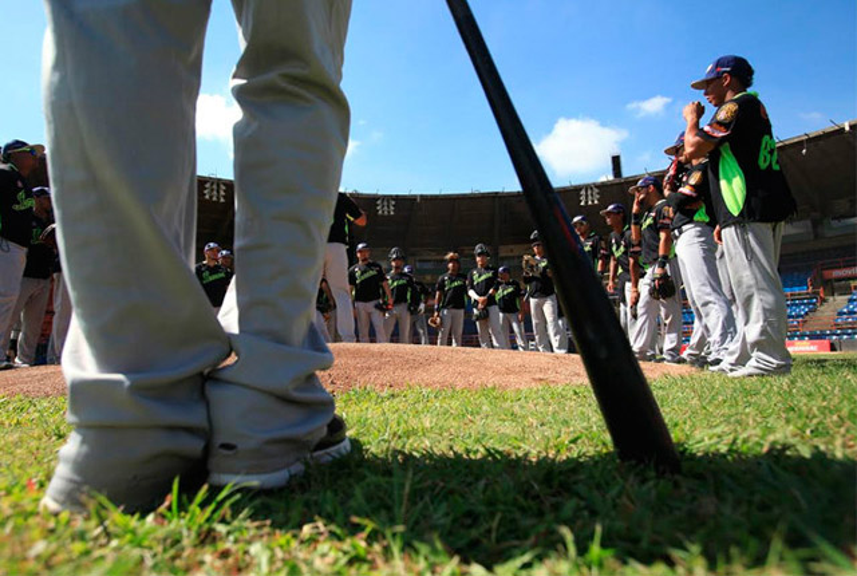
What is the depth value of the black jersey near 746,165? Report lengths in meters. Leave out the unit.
3.28
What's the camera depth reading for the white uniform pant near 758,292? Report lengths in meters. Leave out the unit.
3.10
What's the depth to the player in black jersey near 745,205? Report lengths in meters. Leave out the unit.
3.18
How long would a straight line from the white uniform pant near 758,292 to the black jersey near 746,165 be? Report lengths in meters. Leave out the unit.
0.70
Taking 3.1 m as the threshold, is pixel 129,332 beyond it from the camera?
no
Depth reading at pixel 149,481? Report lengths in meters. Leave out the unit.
1.27
